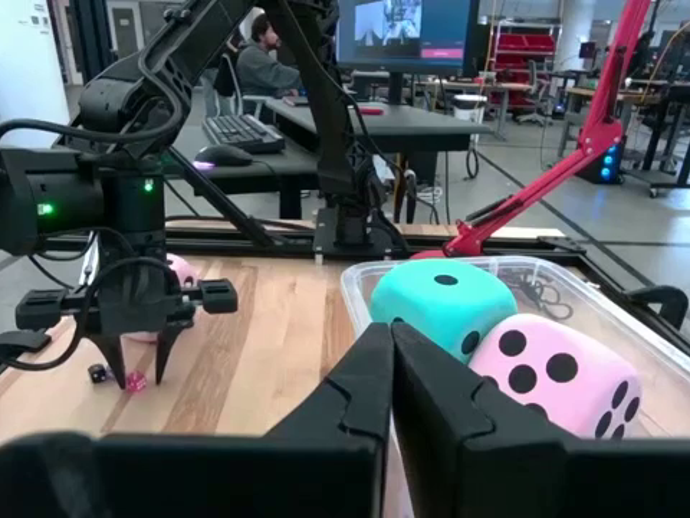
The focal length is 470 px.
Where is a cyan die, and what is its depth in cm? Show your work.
Pixel: (442, 295)
Edge pixels: (384, 274), (495, 325)
Apparent size = sqrt((495 - 384)**2 + (325 - 274)**2) = 122 px
Actual size ~ 8.2 cm
Distance from the camera = focal length * actual size / apparent size = 470 * 8.2 / 122 = 31.6 cm
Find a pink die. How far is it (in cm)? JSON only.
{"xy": [551, 366], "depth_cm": 26.4}
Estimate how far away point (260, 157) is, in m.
1.077
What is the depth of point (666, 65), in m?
3.722
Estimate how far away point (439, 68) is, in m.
0.989
